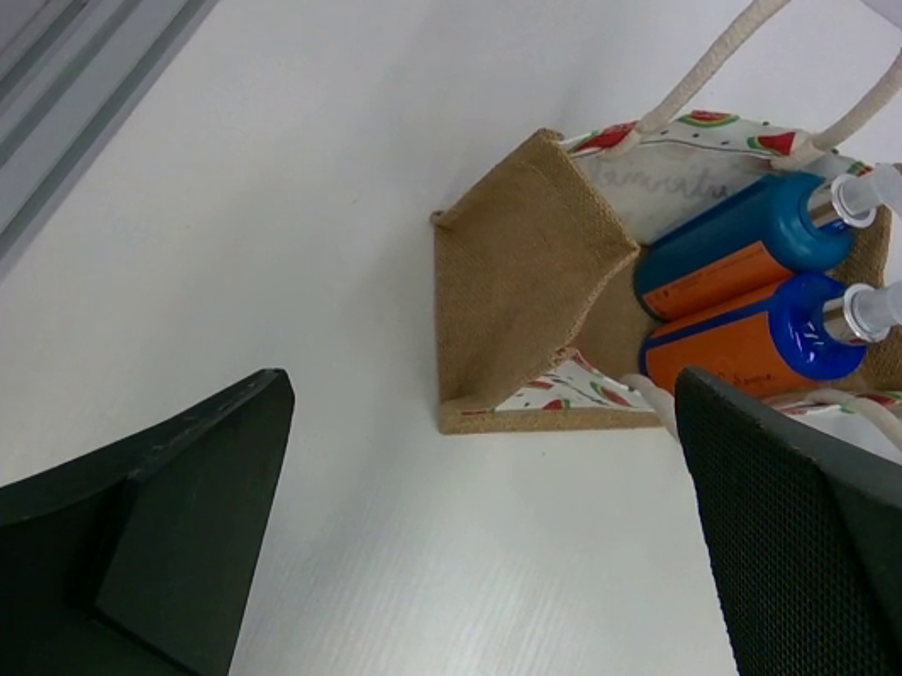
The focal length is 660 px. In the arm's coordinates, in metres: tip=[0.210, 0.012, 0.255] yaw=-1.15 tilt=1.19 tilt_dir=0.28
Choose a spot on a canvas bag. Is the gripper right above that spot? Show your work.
Canvas bag: pixel (538, 314)
Spot straight below the gripper: (337, 455)
Offset right in the image ≈ 0.090 m
Offset up in the image ≈ 0.069 m
Image right, in the arm's axes = (cos(yaw), sin(yaw)) = (cos(-1.15), sin(-1.15)) = (0.408, -0.913)
Image up, in the arm's axes = (-sin(yaw), cos(yaw)) = (0.913, 0.408)
Move = offset right * image right + offset up * image up = 0.090 * (0.408, -0.913) + 0.069 * (0.913, 0.408) = (0.100, -0.054) m
Goal = tip + move = (0.210, 0.012) + (0.100, -0.054) = (0.310, -0.042) m
Length of the move = sqrt(0.100^2 + (-0.054)^2) = 0.114 m
Lined up (within 0.02 m)? 0.114 >= 0.02, so no
